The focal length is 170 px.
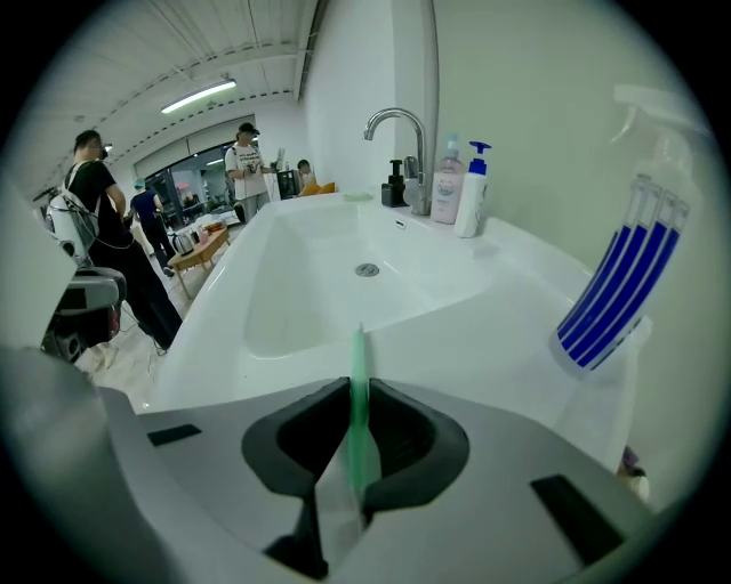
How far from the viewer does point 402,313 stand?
0.351 m

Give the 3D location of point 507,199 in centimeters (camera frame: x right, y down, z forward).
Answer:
(42.2, -27.8, 37.0)

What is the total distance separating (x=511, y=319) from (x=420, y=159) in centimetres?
39.5

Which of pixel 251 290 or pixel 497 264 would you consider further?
pixel 497 264

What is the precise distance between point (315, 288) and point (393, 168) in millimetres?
417

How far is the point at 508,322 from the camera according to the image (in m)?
0.151

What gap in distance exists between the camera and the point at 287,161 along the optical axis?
297.8 centimetres

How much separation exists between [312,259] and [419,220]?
338 mm

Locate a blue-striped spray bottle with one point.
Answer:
[612,290]

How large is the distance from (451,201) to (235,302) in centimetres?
41.9

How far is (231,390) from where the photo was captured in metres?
0.112

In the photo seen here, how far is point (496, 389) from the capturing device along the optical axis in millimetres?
98

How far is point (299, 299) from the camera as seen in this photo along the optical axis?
387 mm

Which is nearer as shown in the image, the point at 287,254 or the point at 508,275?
the point at 508,275

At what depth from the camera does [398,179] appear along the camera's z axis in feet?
1.473

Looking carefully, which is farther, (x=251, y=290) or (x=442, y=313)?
(x=251, y=290)

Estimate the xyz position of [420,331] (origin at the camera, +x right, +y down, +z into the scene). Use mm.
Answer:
(51, 32, 144)

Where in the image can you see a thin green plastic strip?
(359, 371)

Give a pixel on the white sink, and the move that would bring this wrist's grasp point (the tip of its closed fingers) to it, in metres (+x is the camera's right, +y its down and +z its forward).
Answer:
(322, 268), offset (-0.107, -0.130, 0.384)

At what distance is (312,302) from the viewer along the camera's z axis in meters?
0.385
